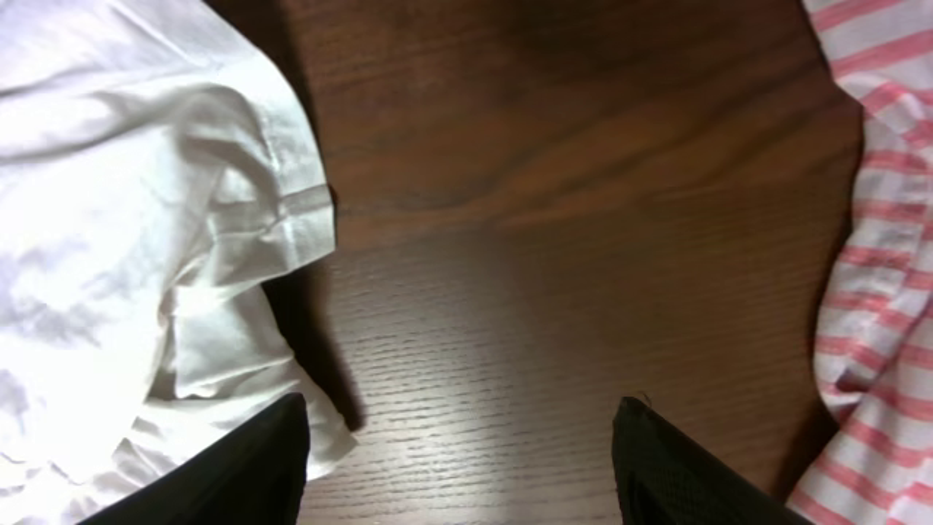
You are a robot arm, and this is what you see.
The separation between the fingertips and the white cloth at (166, 209) measures 20 cm.
The separation between the fingertips and the pink striped garment at (866, 483) measures 23 cm.
